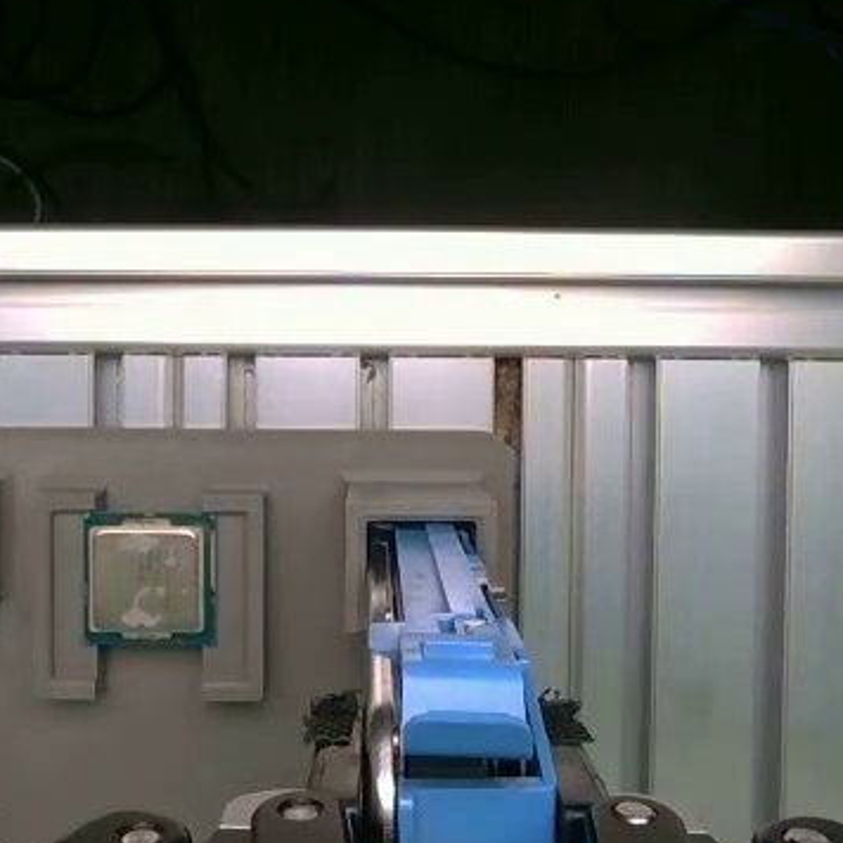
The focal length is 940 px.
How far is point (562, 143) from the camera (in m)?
1.110
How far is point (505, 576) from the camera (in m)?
0.271
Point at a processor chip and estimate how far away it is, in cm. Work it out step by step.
Pixel: (150, 581)
Edge pixels: (149, 515), (149, 642)
Apparent size = 642 - 515 = 127 px
Actual size ≈ 3.6 cm
Depth = focal length × actual size / apparent size = 940 × 3.6 / 127 = 26.6 cm
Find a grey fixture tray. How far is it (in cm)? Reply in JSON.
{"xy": [299, 488], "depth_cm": 27.1}
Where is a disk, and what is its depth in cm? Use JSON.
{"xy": [429, 581], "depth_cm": 18.9}
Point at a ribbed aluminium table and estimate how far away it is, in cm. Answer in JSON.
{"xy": [796, 557], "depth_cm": 28.0}
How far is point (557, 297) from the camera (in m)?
0.279
